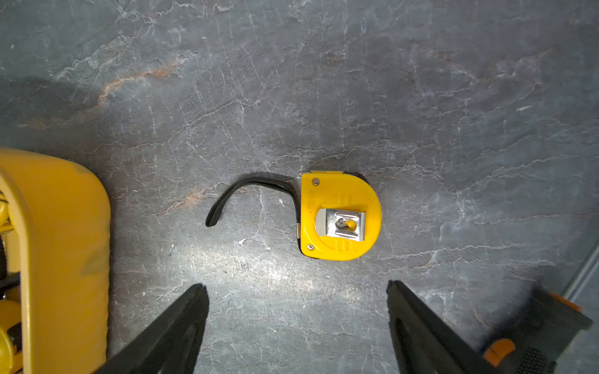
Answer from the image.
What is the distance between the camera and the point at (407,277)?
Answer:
Approx. 16.4 cm
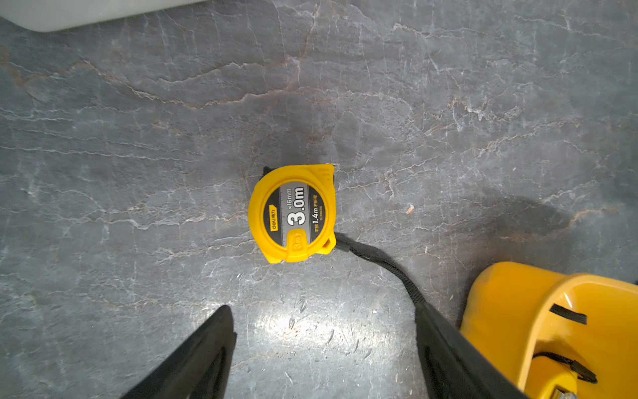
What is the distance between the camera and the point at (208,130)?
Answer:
Approx. 15.8 cm
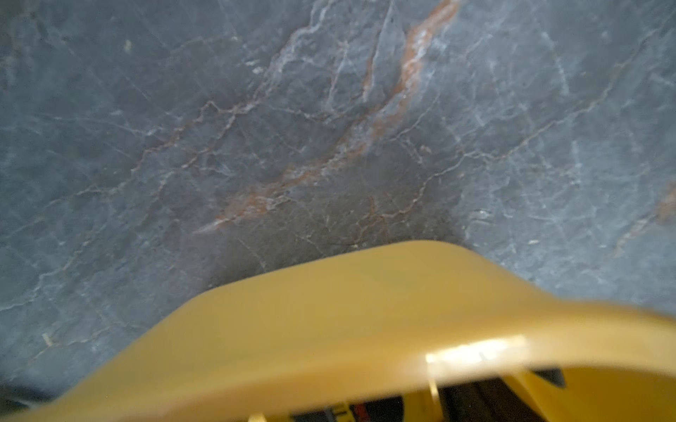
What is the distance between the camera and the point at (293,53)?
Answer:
Approx. 8.0 cm
